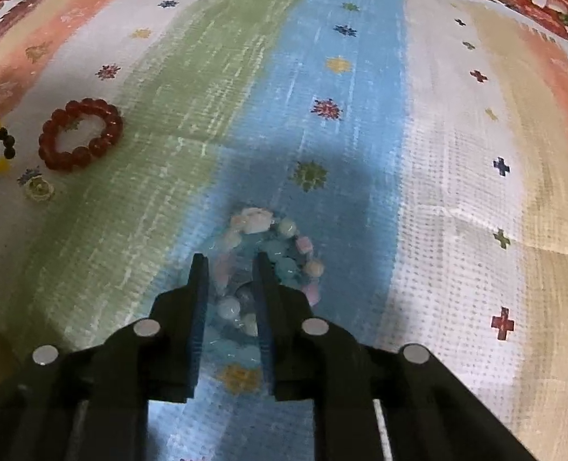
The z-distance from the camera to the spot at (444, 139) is 22cm.
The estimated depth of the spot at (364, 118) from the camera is 22cm.
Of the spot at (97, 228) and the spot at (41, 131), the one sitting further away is the spot at (41, 131).
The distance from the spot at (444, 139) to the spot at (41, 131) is 32cm.
